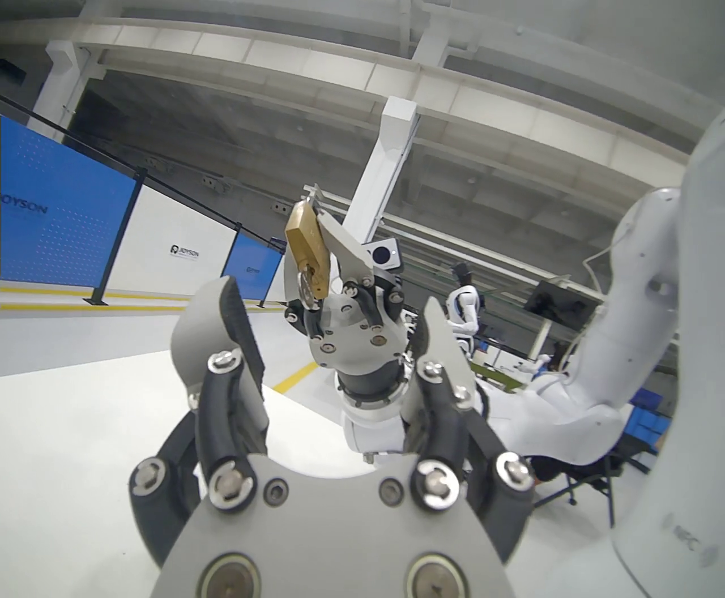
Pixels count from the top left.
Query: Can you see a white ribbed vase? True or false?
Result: False
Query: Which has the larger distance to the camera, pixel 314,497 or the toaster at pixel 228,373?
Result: Not visible
